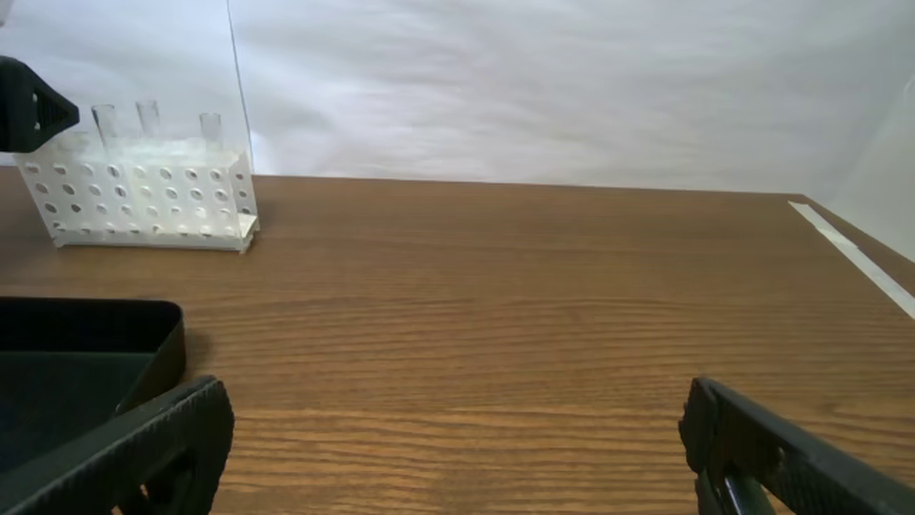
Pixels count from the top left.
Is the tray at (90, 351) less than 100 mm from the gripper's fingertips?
No.
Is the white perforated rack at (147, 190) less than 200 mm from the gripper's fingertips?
No.
